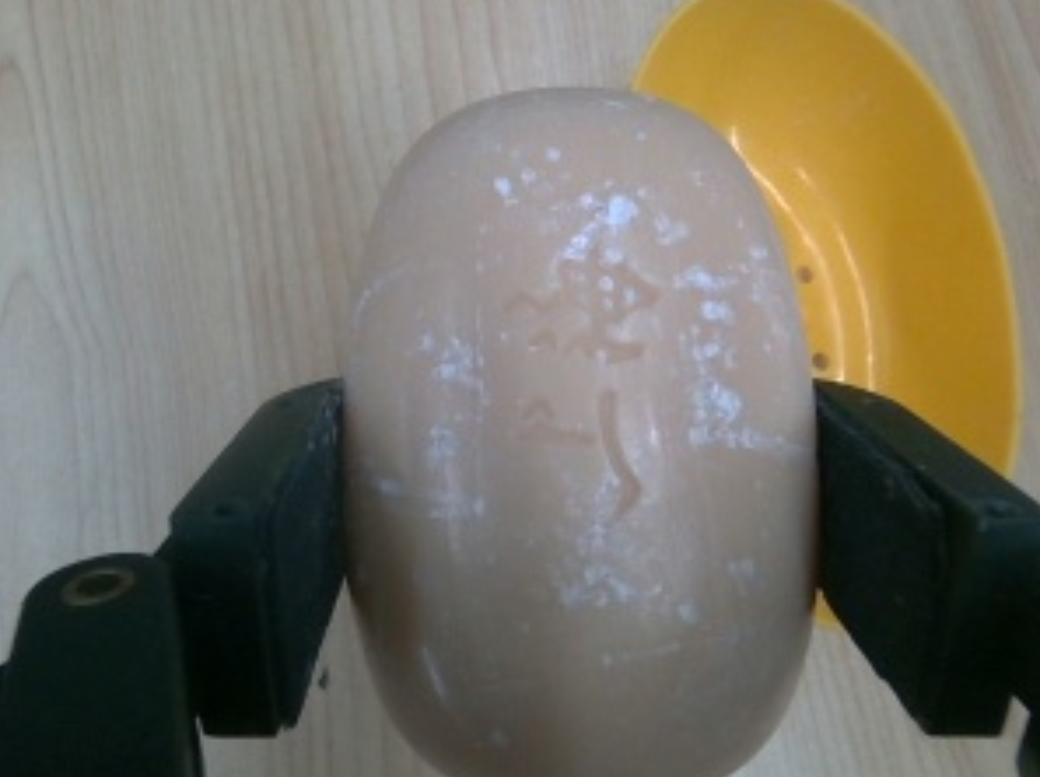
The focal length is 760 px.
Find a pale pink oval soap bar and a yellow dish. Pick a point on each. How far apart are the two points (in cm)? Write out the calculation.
Pale pink oval soap bar: at (579, 390), depth ≈ 7.7 cm
Yellow dish: at (768, 57), depth ≈ 15.6 cm
Difference in the image plane ≈ 8.3 cm
Depth difference = 15.6 - 7.7 = 7.9 cm
Total distance = √(difference in the image plane² + depth difference²) = √(8.3² + 7.9²) = 11.5 cm
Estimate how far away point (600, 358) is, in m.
0.077
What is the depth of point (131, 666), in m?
0.056
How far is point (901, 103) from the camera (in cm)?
15.1
